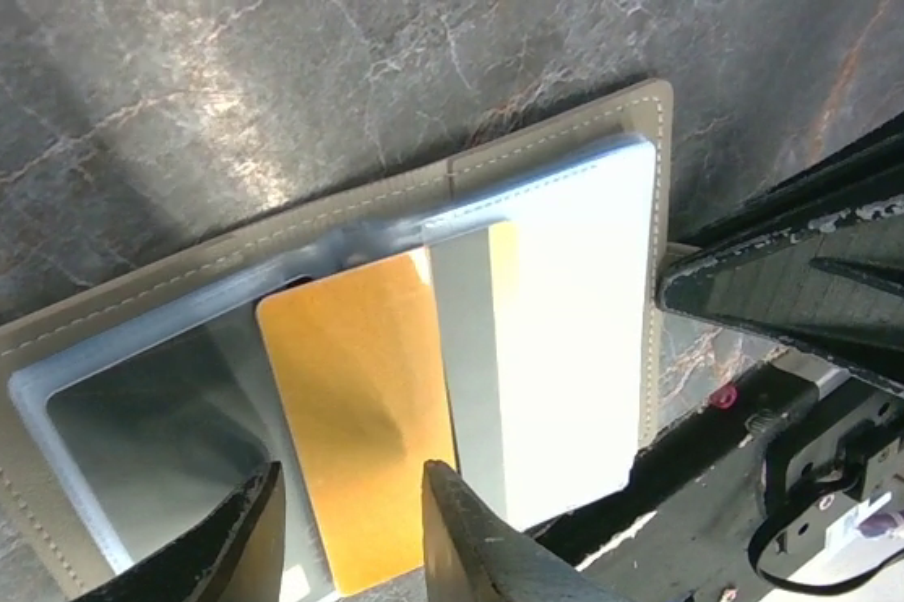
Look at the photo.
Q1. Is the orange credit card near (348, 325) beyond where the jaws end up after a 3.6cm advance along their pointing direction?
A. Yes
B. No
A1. B

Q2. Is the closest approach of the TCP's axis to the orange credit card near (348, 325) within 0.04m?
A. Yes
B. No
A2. A

